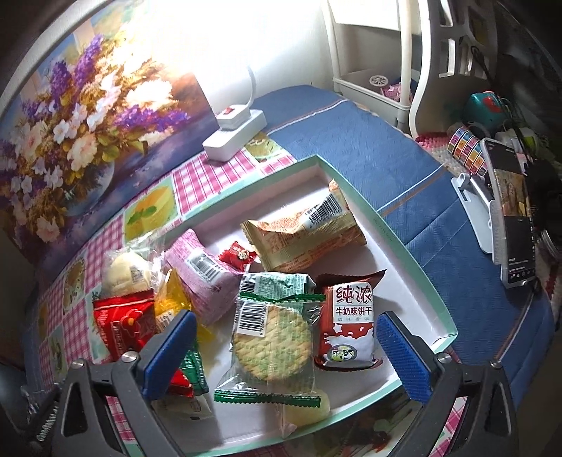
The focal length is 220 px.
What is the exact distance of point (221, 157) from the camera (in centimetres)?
30.3

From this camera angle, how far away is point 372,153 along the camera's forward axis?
25.9cm

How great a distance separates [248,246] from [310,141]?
7.34 inches

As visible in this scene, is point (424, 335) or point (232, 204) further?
point (232, 204)

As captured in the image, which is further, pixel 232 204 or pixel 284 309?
pixel 232 204

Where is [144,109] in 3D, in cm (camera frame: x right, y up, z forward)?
(-23.4, 23.0, 24.7)

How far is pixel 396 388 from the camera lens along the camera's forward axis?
11.4 centimetres

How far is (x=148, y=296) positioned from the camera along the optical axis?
4.59 inches

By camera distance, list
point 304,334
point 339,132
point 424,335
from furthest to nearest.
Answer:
point 339,132 → point 424,335 → point 304,334

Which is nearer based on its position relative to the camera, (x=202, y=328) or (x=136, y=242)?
(x=202, y=328)

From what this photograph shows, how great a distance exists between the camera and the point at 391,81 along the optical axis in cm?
40.6

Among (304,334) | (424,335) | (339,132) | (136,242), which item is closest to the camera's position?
(304,334)

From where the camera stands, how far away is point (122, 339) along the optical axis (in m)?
0.10

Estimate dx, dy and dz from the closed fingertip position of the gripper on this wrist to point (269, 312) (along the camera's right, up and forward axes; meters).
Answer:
(-0.011, -0.006, 0.006)

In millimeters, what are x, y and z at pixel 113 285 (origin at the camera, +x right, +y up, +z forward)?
(-179, -40, 172)

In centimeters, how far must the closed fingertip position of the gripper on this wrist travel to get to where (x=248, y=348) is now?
3.6

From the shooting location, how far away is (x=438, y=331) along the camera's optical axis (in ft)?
0.47

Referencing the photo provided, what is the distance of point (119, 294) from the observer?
0.17 meters

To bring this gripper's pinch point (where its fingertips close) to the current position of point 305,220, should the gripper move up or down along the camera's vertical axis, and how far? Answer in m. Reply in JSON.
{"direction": "up", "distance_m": 0.058}

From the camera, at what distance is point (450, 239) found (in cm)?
18.3

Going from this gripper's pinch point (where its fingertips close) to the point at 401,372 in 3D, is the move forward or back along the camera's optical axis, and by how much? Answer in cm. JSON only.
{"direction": "back", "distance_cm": 5.6}

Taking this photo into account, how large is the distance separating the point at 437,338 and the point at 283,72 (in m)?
0.57

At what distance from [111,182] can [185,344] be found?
377mm

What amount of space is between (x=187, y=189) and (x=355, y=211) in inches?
9.63

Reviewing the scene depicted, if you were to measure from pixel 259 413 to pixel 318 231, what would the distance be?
16.5 centimetres

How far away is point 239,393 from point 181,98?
15.85 inches

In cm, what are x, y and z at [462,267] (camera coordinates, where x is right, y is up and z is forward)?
(18.3, -2.0, 16.6)
